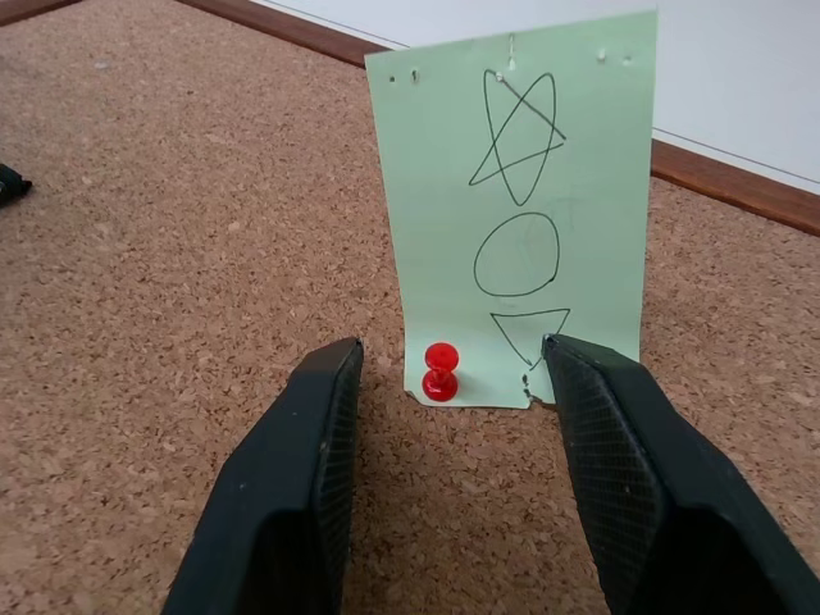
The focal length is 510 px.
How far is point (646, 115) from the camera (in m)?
0.088
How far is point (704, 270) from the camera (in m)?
0.133
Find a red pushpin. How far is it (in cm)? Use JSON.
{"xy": [440, 383], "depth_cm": 10.5}
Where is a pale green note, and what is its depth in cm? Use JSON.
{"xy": [519, 233], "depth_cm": 9.9}
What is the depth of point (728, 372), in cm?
11.2
